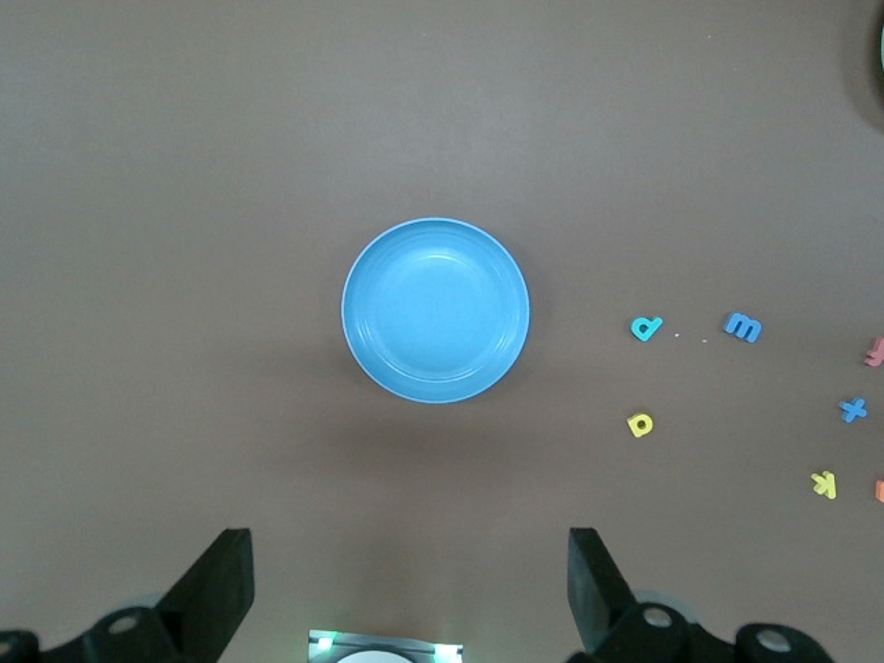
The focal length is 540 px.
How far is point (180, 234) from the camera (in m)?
0.570
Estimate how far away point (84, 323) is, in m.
0.589
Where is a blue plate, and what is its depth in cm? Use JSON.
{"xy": [434, 307], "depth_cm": 58.0}
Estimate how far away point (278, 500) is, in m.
0.632
